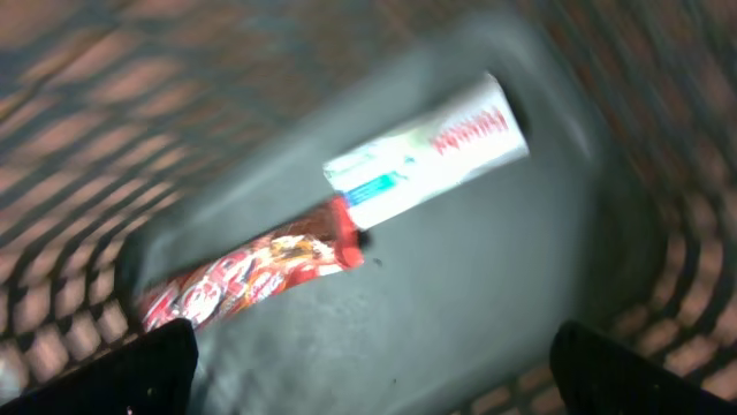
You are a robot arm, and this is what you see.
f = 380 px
**Question:** Guess how far the point at (x=472, y=19) is from the lens. Give it in meters.
**Answer:** about 0.252 m

**Question:** The point at (x=620, y=73) is how far from the camera? Give it in meters.
**Answer:** about 0.212 m

**Question:** Camera-to-point at (x=388, y=398) range? Give it in meters.
**Answer:** about 0.279 m

**Question:** Give me the depth of the point at (x=194, y=317). Give it in meters.
**Answer:** about 0.264 m

